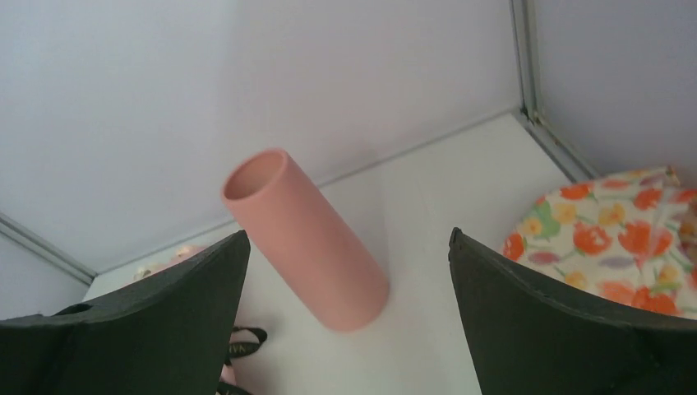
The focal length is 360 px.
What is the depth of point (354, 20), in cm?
60.6
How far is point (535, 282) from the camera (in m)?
0.092
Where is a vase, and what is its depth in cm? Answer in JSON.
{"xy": [303, 238], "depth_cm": 39.4}
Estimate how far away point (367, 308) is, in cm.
49.0
